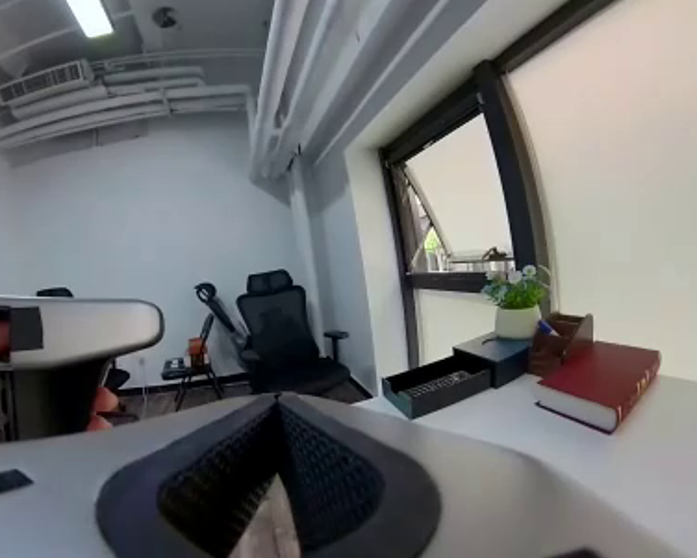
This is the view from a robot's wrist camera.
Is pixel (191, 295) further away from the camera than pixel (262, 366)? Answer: yes
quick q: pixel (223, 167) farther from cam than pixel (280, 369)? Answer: yes
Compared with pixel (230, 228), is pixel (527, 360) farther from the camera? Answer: no
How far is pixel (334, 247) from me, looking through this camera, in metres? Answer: 2.22m
